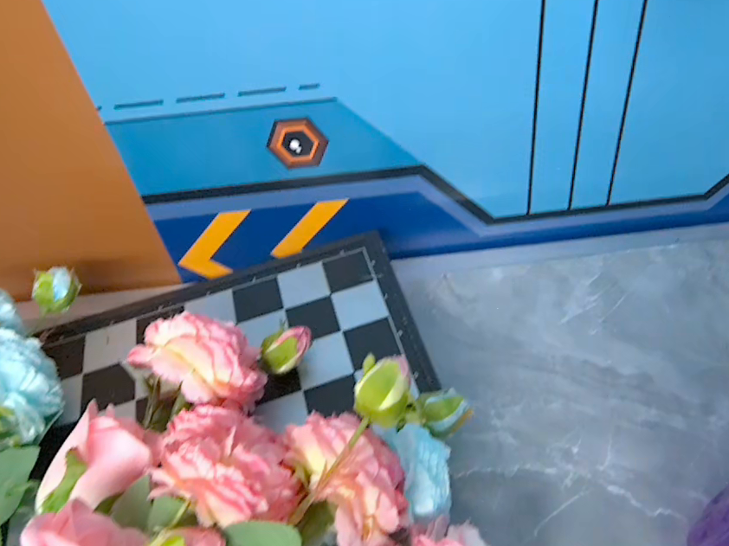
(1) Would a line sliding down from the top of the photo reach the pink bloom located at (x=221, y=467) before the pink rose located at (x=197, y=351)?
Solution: no
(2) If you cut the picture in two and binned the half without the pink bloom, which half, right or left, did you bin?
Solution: right
